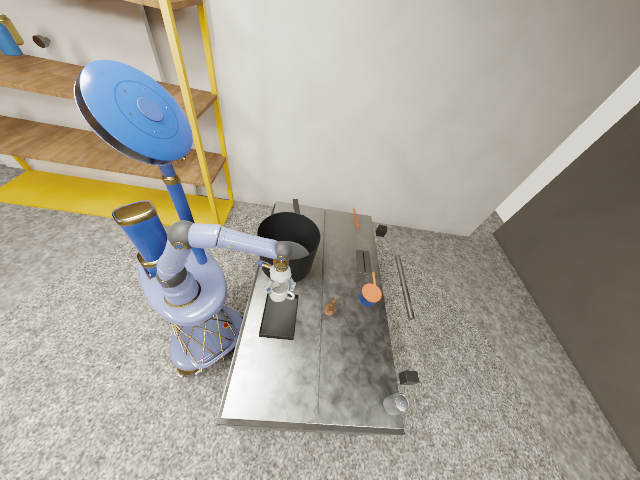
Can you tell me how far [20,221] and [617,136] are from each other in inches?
223.33

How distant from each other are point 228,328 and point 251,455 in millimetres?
777

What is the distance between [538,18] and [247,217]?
113.62 inches

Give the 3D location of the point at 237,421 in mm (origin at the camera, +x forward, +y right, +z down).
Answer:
(989, -357, 786)

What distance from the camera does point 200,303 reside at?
109.2cm

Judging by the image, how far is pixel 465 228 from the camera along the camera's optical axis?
3.063 meters

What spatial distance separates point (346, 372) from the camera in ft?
3.755

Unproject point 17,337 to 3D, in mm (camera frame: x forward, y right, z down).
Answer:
(1606, -2128, 686)

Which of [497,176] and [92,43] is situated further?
[497,176]

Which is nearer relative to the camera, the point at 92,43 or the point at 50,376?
the point at 50,376

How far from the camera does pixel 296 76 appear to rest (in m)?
1.847

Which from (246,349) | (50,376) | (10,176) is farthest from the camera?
(10,176)

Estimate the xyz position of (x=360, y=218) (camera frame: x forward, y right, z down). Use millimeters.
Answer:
(1912, 339, -180)

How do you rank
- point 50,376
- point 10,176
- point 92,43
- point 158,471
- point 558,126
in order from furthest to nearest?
1. point 10,176
2. point 558,126
3. point 92,43
4. point 50,376
5. point 158,471

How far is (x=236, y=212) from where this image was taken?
273.0cm

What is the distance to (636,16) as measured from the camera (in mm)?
1518

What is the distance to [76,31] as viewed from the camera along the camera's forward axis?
1.630 meters

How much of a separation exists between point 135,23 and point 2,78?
889 mm

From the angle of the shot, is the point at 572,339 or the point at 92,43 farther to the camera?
the point at 572,339

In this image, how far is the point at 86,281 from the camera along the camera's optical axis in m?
1.928

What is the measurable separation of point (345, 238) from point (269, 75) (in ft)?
4.779

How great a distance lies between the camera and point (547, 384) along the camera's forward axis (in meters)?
2.036

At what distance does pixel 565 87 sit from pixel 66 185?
4771 millimetres
